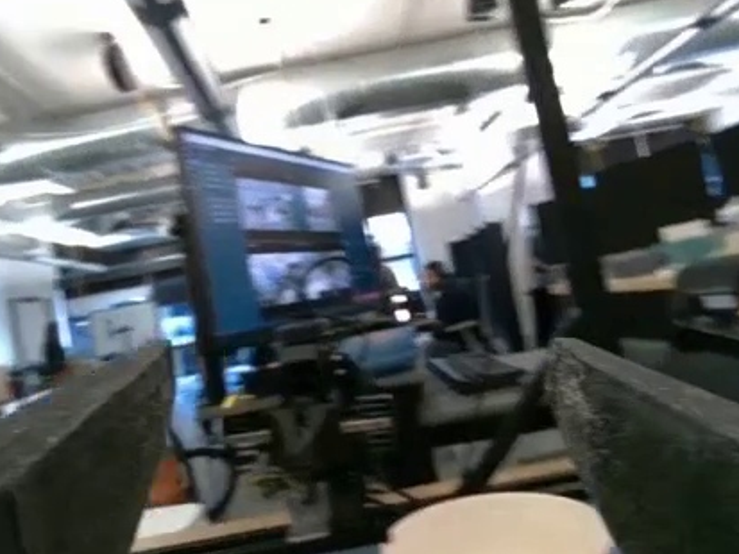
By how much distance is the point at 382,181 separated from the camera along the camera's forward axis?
5114 millimetres

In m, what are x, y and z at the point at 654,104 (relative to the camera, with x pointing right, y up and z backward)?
(2.332, 1.426, -4.980)

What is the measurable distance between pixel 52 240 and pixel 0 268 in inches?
19.71

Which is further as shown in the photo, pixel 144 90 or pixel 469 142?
pixel 469 142

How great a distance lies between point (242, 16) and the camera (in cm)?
348.8

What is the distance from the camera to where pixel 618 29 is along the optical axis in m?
4.233

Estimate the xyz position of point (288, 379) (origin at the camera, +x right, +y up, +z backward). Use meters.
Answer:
(-0.088, -0.111, -0.619)

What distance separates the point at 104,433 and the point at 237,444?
56.5cm

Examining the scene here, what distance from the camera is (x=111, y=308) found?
4.647 meters

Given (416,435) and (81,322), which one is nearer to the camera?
(416,435)

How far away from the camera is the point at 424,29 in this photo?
416.7 cm

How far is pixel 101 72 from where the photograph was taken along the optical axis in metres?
3.741

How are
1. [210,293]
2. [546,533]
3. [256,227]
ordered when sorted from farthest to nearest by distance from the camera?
1. [256,227]
2. [210,293]
3. [546,533]

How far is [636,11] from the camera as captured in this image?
13.935 ft

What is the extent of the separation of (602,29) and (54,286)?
467.0 cm

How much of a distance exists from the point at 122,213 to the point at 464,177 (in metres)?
3.016

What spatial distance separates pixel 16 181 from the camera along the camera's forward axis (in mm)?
4342

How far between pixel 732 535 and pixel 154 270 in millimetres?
5086

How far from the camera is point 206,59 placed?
8.207ft

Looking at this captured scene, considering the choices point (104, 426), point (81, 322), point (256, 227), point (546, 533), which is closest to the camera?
point (104, 426)

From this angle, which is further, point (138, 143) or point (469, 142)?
point (469, 142)

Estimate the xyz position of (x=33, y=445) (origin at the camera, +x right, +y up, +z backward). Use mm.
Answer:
(-39, -20, -64)

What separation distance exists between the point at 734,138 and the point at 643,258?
125.7 cm
